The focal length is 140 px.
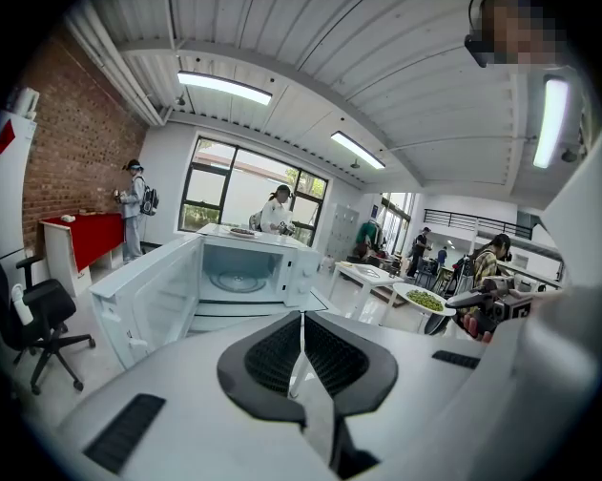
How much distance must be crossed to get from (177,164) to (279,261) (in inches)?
137.41

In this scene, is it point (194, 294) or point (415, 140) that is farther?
point (415, 140)

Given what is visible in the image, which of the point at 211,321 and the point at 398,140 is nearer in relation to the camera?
the point at 211,321

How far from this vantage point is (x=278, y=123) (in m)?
2.357

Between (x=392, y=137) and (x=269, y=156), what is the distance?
2755mm

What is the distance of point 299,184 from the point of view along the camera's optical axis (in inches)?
152.04

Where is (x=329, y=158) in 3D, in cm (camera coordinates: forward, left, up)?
(341.1, -73.8, 211.9)

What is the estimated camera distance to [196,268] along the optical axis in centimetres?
39.0

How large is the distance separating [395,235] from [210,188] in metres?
6.744

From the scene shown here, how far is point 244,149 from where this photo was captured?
10.015 feet

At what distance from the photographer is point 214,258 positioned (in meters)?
0.625

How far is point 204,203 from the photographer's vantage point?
9.715 feet

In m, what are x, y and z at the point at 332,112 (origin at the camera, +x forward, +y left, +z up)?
(1.760, -0.479, 1.973)

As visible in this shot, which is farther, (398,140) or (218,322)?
(398,140)

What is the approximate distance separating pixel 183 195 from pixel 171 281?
11.794ft

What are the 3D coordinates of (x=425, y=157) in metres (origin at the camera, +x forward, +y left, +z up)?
(1.979, -2.308, 1.550)

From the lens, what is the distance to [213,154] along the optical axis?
279.4 cm

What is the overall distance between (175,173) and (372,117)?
12.495 feet

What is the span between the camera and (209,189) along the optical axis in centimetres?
294.1

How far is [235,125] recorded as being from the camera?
2.516 m

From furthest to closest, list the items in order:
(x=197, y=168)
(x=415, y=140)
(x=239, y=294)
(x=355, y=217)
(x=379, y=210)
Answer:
(x=379, y=210), (x=355, y=217), (x=197, y=168), (x=415, y=140), (x=239, y=294)

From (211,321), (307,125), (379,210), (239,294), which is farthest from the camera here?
(379,210)

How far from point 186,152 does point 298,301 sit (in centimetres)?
368.1
